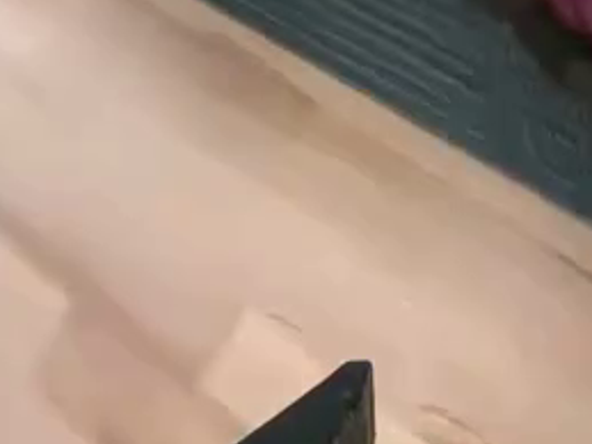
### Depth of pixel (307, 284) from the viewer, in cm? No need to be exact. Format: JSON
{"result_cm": 32}

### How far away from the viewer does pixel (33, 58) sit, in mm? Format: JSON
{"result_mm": 404}

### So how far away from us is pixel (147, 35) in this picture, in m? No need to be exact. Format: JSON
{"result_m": 0.38}

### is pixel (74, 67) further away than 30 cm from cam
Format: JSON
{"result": true}

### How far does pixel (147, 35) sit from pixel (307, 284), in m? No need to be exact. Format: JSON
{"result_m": 0.15}

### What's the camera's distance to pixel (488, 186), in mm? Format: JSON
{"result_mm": 291}

